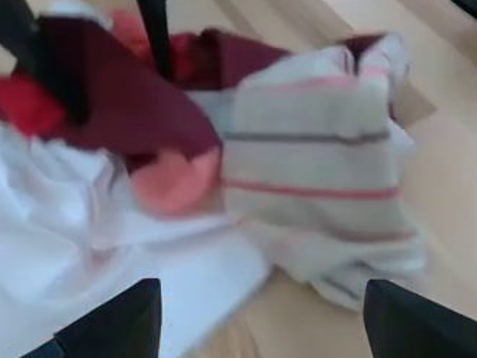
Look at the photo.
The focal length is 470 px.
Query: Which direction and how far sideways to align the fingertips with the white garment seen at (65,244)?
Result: 3.2 inches left.
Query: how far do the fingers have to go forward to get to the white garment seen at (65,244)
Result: 3.9 inches in the pointing direction.
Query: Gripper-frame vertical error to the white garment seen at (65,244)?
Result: Shift 1.1 inches down.
